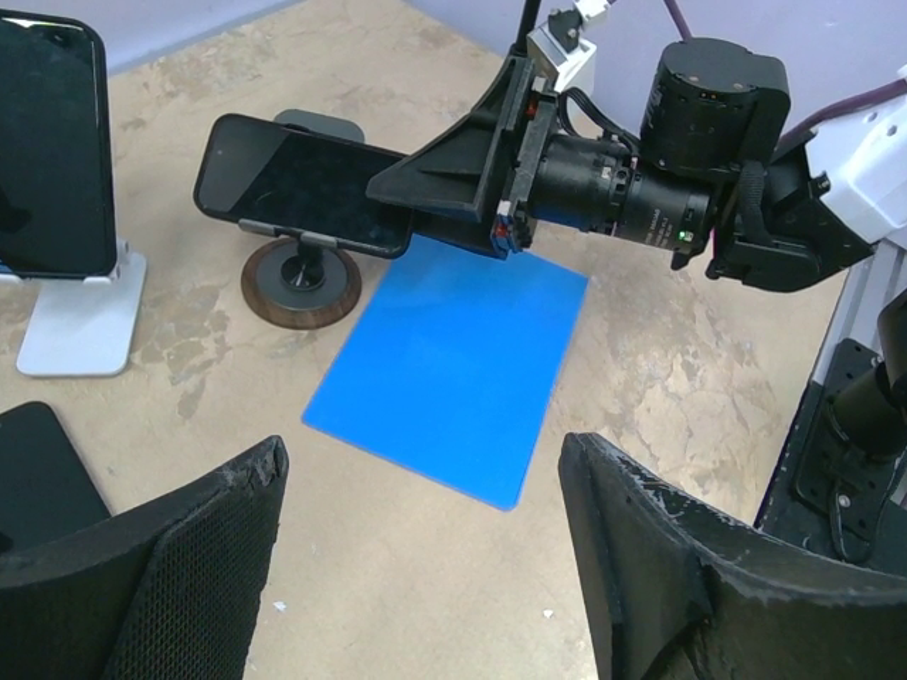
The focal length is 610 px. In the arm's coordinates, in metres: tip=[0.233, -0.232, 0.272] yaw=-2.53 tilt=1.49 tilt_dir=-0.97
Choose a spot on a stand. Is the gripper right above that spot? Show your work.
Stand: pixel (299, 279)
Going straight down, the gripper lands at: (373, 659)
Gap right in the picture ≈ -0.084 m
Gap up in the picture ≈ 0.264 m
Picture right, in the arm's axes = (cos(yaw), sin(yaw)) = (cos(-2.53), sin(-2.53)) = (-0.819, -0.574)
Picture up, in the arm's axes = (-sin(yaw), cos(yaw)) = (0.574, -0.819)
Move = gap right × picture right + gap up × picture up = -0.084 × (-0.819, -0.574) + 0.264 × (0.574, -0.819) = (0.220, -0.168) m
New position = tip + move = (0.233, -0.232) + (0.220, -0.168) = (0.453, -0.400) m
Distance to move = √(0.220² + (-0.168)²) = 0.277 m
Lined up (within 0.02 m)? 0.277 ≥ 0.02, so no
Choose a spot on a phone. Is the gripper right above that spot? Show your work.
Phone: pixel (296, 183)
Going straight down, the gripper lands at: (373, 659)
Gap right in the picture ≈ -0.084 m
Gap up in the picture ≈ 0.272 m
Picture right, in the arm's axes = (cos(yaw), sin(yaw)) = (cos(-2.53), sin(-2.53)) = (-0.819, -0.574)
Picture up, in the arm's axes = (-sin(yaw), cos(yaw)) = (0.574, -0.819)
Move = gap right × picture right + gap up × picture up = -0.084 × (-0.819, -0.574) + 0.272 × (0.574, -0.819) = (0.225, -0.175) m
New position = tip + move = (0.233, -0.232) + (0.225, -0.175) = (0.458, -0.407) m
Distance to move = √(0.225² + (-0.175)²) = 0.285 m
Lined up (within 0.02 m)? 0.285 ≥ 0.02, so no
